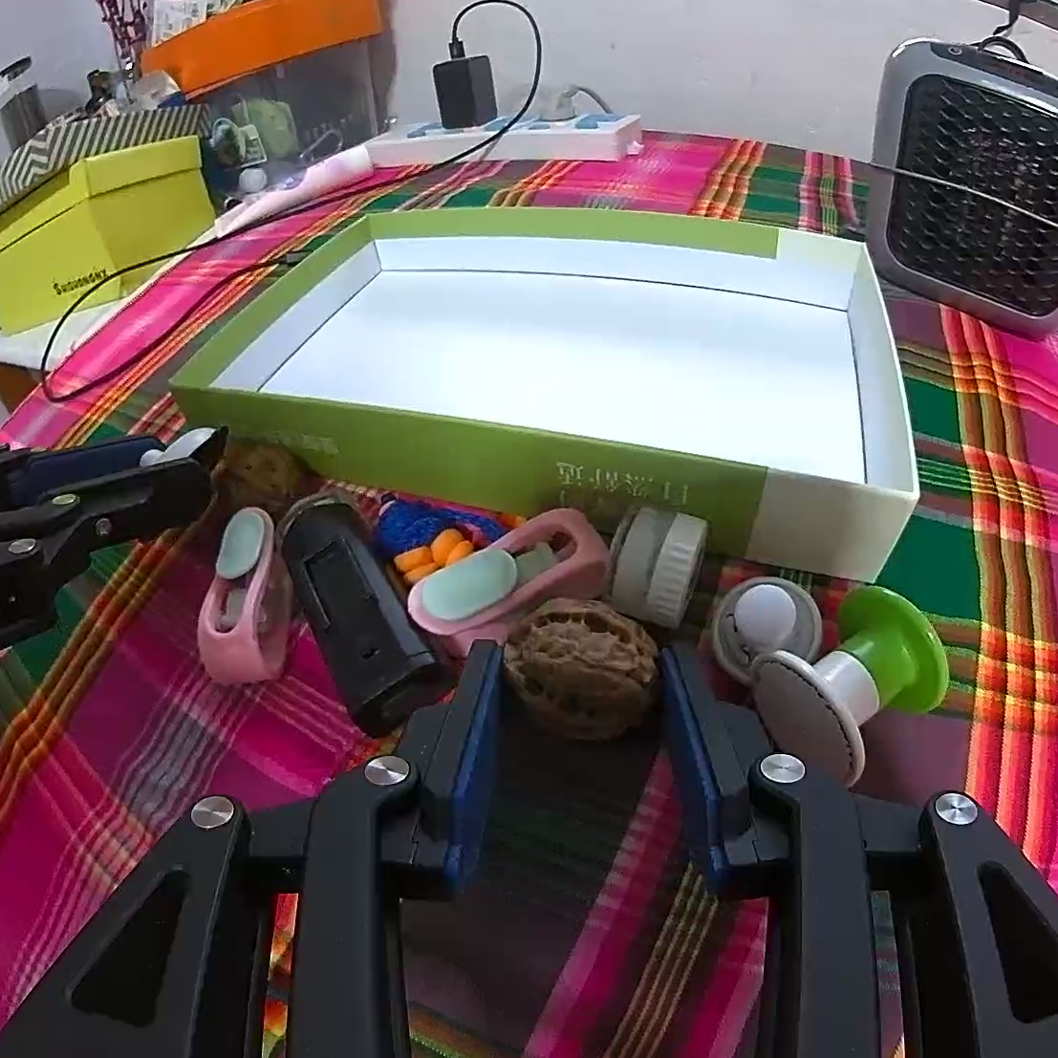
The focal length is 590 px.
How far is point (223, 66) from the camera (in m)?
0.382
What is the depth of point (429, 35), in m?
0.501
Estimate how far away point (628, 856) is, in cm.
10.7
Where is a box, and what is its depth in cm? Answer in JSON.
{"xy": [485, 453], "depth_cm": 14.9}
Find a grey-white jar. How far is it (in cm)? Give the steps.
Position in the image: (658, 572)
Edges: (611, 554), (696, 576)
Span in pixels = √((696 - 611)² + (576 - 554)²) = 88 px
True span ≈ 2.0 cm
Distance from the camera = focal length · true span / span in pixels = 590 · 2.0 / 88 = 13.4 cm
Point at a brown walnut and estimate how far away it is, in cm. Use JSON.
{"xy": [583, 678], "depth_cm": 10.8}
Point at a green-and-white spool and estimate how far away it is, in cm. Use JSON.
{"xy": [858, 668], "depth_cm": 10.6}
